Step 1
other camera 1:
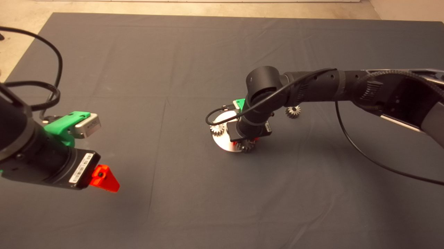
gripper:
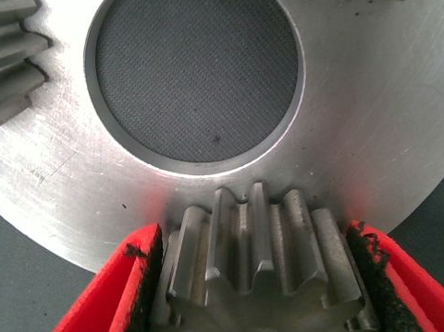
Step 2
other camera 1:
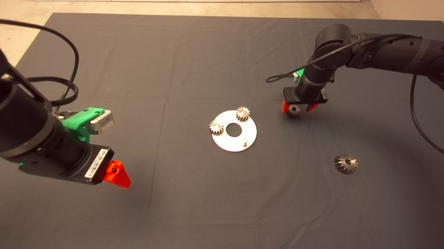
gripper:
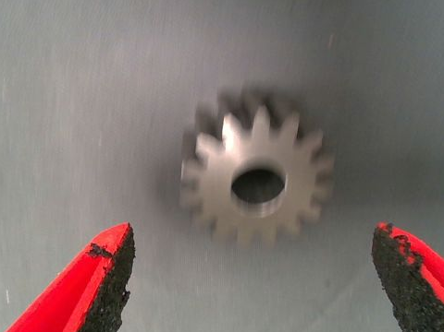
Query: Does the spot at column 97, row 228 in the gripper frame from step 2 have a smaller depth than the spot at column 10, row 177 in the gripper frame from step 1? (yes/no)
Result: no
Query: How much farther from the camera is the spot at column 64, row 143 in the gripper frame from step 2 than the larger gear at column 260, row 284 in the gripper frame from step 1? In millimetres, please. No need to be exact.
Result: 42 millimetres
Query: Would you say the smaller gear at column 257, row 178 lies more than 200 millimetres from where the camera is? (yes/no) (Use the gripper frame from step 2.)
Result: no
